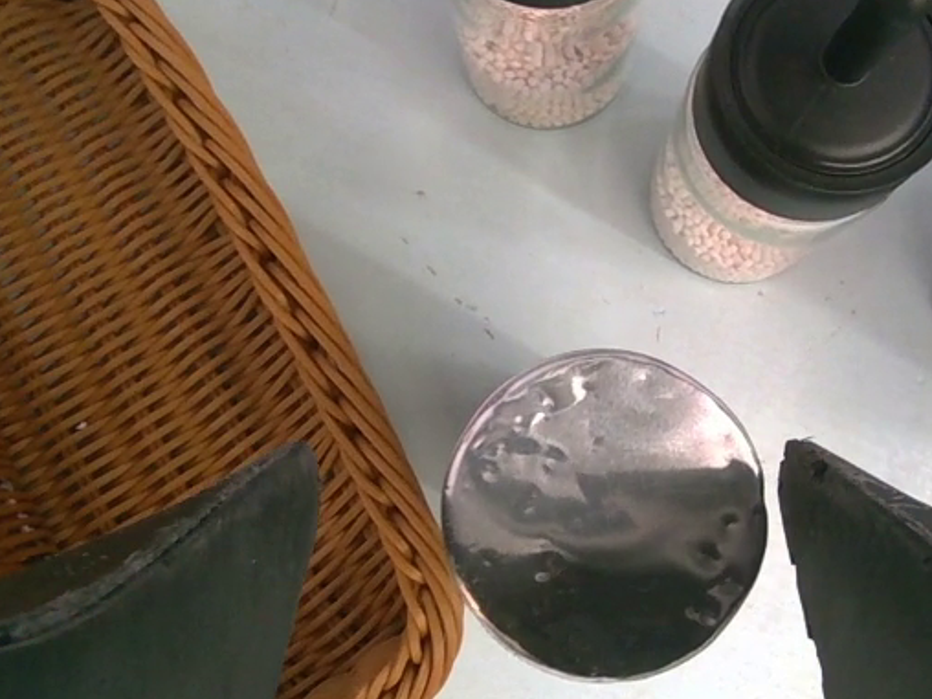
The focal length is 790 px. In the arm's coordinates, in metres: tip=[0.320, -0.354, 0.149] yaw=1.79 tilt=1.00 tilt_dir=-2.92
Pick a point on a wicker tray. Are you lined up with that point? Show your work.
Wicker tray: at (57, 332)
Going straight down, the gripper lands at: (548, 458)
Gap right in the image ≈ -0.174 m
Gap up in the image ≈ 0.045 m
Image right, in the arm's axes = (cos(yaw), sin(yaw)) = (cos(1.79), sin(1.79)) = (-0.217, 0.976)
Image up, in the arm's axes = (-sin(yaw), cos(yaw)) = (-0.976, -0.217)
Move = gap right × image right + gap up × image up = -0.174 × (-0.217, 0.976) + 0.045 × (-0.976, -0.217) = (-0.006, -0.180) m
New position = tip + move = (0.320, -0.354) + (-0.006, -0.180) = (0.314, -0.534) m
Distance to move = √((-0.006)² + (-0.180)²) = 0.180 m
Lined up (within 0.02 m)? 0.180 ≥ 0.02, so no
